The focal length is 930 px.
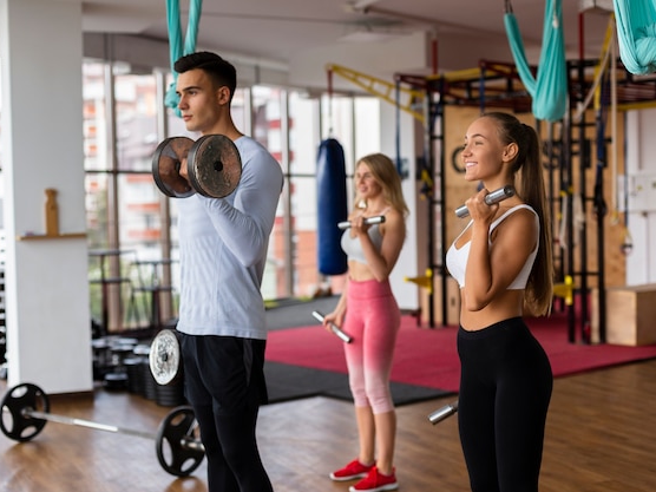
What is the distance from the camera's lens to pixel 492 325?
7.57 ft

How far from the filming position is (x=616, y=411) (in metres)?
5.18

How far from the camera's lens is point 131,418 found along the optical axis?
5360mm

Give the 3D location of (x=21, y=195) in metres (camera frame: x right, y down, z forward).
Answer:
(-1.89, -0.31, 5.71)

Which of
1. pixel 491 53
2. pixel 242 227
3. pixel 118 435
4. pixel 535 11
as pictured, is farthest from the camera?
pixel 491 53

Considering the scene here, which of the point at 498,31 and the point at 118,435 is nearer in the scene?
the point at 118,435

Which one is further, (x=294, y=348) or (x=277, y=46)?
(x=277, y=46)

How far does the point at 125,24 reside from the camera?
649cm

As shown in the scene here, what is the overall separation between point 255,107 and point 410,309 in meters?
3.32

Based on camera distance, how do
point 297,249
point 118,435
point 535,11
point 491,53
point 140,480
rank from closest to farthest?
point 140,480 < point 118,435 < point 535,11 < point 491,53 < point 297,249

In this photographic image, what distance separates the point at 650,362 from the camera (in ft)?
22.1

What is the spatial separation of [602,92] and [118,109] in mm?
5188

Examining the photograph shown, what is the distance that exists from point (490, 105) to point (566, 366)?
404 cm

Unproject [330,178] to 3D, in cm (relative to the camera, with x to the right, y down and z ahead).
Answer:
(2, -43, 590)

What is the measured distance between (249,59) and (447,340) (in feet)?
14.9

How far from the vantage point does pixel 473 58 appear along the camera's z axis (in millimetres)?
9375

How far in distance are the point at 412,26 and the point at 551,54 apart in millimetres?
3530

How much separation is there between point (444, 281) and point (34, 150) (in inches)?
171

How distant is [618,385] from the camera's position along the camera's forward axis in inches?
233

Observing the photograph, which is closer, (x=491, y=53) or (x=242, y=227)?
(x=242, y=227)

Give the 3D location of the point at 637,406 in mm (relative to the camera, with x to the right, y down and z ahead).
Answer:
(1759, 911, 5288)

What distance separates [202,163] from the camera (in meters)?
2.24

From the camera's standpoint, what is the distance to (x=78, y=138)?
588 centimetres
